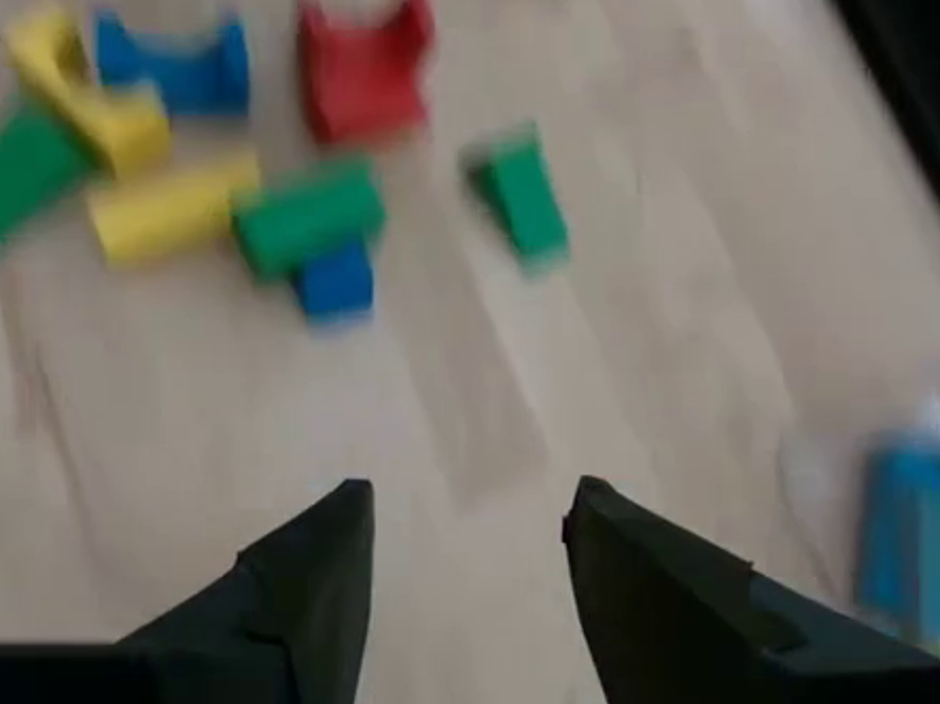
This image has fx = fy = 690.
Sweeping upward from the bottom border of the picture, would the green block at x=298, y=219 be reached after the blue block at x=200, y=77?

no

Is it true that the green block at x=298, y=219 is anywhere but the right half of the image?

yes

